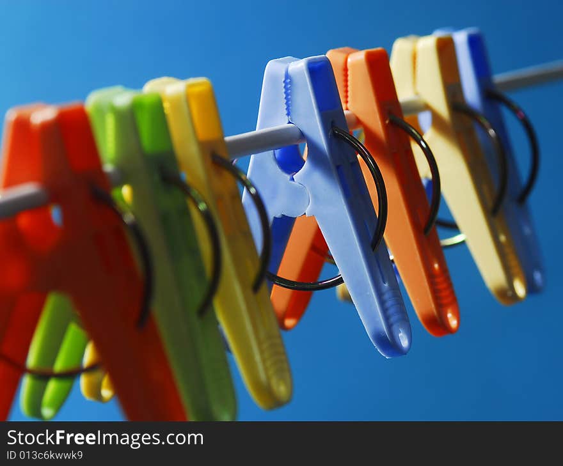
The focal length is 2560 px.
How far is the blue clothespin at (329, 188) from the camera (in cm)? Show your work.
Opposite edges: (291, 57), (384, 356)
Physical size ≈ 7.7 cm
Size in pixels = √((384 - 291)² + (356 - 57)²) = 313 px
Depth = focal length × physical size / size in pixels = 2560 × 7.7 / 313 = 63.0 cm
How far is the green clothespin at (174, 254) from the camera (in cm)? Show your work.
Opposite edges: (117, 86), (220, 421)
Physical size ≈ 8.0 cm
Size in pixels = √((220 - 117)² + (421 - 86)²) = 350 px
Depth = focal length × physical size / size in pixels = 2560 × 8.0 / 350 = 58.5 cm
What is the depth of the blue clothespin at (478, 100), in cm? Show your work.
Opposite edges: (463, 29), (533, 292)
Physical size ≈ 7.2 cm
Size in pixels = √((533 - 463)² + (292 - 29)²) = 272 px
Depth = focal length × physical size / size in pixels = 2560 × 7.2 / 272 = 67.8 cm
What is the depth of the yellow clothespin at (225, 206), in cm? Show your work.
Opposite edges: (173, 77), (280, 406)
Physical size ≈ 8.0 cm
Size in pixels = √((280 - 173)² + (406 - 77)²) = 346 px
Depth = focal length × physical size / size in pixels = 2560 × 8.0 / 346 = 59.2 cm
